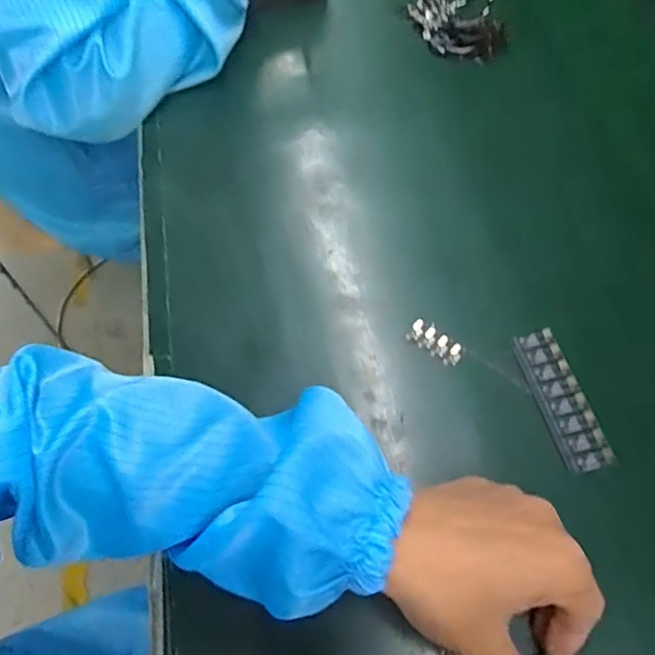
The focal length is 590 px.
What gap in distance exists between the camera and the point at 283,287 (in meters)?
0.423

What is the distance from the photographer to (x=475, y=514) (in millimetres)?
269

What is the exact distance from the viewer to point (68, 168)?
68.0 centimetres

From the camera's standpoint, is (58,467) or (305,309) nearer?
(58,467)

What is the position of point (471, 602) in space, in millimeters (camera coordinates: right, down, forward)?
(60, 116, 251)

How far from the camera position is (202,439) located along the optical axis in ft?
0.900

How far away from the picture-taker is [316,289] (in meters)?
0.421

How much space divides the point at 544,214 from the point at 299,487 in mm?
360

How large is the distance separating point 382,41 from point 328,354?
33.2 centimetres

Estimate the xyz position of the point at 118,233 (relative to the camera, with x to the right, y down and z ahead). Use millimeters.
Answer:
(-283, -127, 785)

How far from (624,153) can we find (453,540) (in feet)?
1.245

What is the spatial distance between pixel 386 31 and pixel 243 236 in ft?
0.875

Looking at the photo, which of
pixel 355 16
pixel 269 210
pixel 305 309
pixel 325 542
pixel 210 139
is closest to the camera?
pixel 325 542

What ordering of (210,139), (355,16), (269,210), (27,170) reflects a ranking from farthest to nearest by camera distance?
(27,170) > (355,16) > (210,139) > (269,210)

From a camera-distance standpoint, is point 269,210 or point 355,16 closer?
point 269,210

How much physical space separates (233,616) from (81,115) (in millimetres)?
391

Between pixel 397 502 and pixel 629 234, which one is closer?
pixel 397 502

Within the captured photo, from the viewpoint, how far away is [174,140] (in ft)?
1.645

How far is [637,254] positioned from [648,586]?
0.814 ft

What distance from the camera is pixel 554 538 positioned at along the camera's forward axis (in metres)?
0.260

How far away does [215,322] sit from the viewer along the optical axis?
40.9cm

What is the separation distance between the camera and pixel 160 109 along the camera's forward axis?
0.507 metres

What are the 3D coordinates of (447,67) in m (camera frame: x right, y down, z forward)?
(0.107, -0.233, 0.527)
